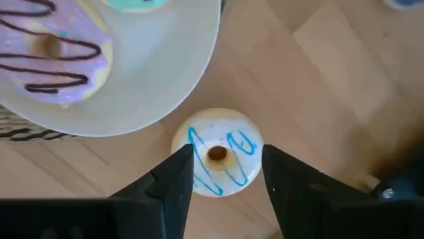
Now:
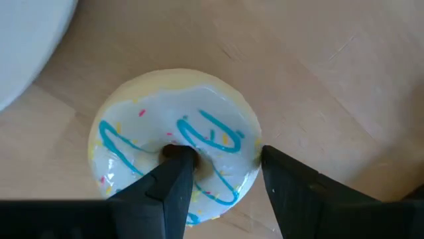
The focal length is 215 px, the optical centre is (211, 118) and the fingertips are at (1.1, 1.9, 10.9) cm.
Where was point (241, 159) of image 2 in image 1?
[253, 159]
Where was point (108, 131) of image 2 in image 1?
[192, 132]
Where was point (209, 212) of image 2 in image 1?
[229, 189]
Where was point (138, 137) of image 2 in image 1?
[206, 138]
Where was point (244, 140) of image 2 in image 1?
[256, 149]
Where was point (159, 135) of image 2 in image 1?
[217, 139]
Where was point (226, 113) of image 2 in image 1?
[251, 134]
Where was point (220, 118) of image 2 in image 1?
[247, 135]
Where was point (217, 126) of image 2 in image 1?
[245, 139]
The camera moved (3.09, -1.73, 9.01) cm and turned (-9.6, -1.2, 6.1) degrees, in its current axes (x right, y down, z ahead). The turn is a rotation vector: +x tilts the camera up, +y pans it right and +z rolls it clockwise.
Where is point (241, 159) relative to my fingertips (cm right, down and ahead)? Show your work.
In image 1: (253, 159)
Lens distortion: small
With the camera's turn undone = (253, 159) rotated by (9.6, 1.2, -6.1) degrees = (259, 118)
Parallax in y = 118 - 159 = -41 px
Pixels from centre = 118 - 118 = 0 px
Depth = (focal length * move down - pixels from centre * move ahead) / parallax = (215 * (-1.73) - 0 * 9.01) / (-41) = (-371.95 - 0) / (-41) = -371.95 / (-41) = 9.1 cm
Right of the camera = (x - centre x) * depth / focal length = (241 - 211) * 9.1 / 215 = 1.3 cm
Down from the camera = (y - centre y) * depth / focal length = (159 - 118) * 9.1 / 215 = 1.7 cm
From the fingertips = (right, down, depth) - fingertips = (1.3, 1.7, 9.1) - (1.1, 1.9, 10.9) = (0.2, -0.2, -1.8) cm
Would the fingertips close on that exact spot? yes
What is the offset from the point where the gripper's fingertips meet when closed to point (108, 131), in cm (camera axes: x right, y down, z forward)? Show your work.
In image 1: (192, 132)
Lens distortion: small
With the camera's turn undone = (192, 132) rotated by (9.6, 1.2, -6.1) degrees = (196, 98)
Parallax in x = 196 - 108 = 88 px
Pixels from centre = 196 - 211 = -15 px
Depth = (focal length * move right - pixels from centre * move ahead) / parallax = (215 * 3.09 - (-15) * 9.01) / 88 = (664.35 - (-135.15)) / 88 = 799.5 / 88 = 9.1 cm
Right of the camera = (x - centre x) * depth / focal length = (108 - 211) * 9.1 / 215 = -4.4 cm
Down from the camera = (y - centre y) * depth / focal length = (131 - 118) * 9.1 / 215 = 0.6 cm
From the fingertips = (right, down, depth) - fingertips = (-4.4, 0.6, 9.1) - (1.1, 1.9, 10.9) = (-5.5, -1.3, -1.8) cm
Would the fingertips close on that exact spot? no
